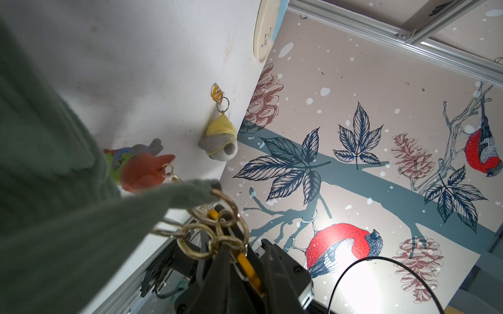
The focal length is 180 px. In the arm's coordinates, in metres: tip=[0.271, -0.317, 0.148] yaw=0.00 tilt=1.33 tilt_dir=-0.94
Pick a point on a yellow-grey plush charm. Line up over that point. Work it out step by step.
Yellow-grey plush charm: pixel (219, 141)
Where the gripper would land: (43, 153)
Gap right in the picture ≈ 0.084 m
Gap up in the picture ≈ -0.204 m, ignoring height (the point only appears above the landing spot because of the viewpoint)
Picture right, in the arm's axes = (cos(yaw), sin(yaw)) = (cos(0.00), sin(0.00)) = (1.000, 0.000)
Picture up, in the arm's axes = (-sin(yaw), cos(yaw)) = (0.000, 1.000)
Move = gap right × picture right + gap up × picture up = 0.084 × (1.000, 0.000) + (-0.204) × (0.000, 1.000) = (0.084, -0.204) m
Target = tip + move = (0.271, -0.317) + (0.084, -0.204) = (0.355, -0.521) m
Distance to move = √(0.084² + (-0.204)²) = 0.221 m
Lined up before moving (within 0.02 m)? 0.221 ≥ 0.02, so no
